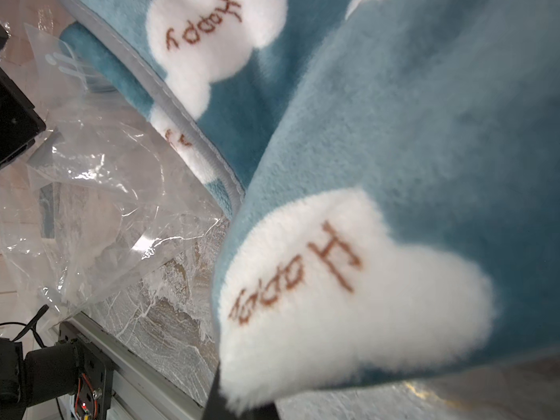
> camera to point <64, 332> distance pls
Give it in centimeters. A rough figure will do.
It's 40 centimeters away.
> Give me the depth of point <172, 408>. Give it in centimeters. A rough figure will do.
The depth is 24 centimeters.
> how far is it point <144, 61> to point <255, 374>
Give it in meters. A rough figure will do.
Close to 0.13 meters.
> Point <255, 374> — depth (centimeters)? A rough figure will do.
Estimated at 7 centimeters.
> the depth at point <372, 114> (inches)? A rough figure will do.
Roughly 3 inches from the viewpoint.
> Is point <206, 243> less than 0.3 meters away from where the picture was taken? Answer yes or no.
yes
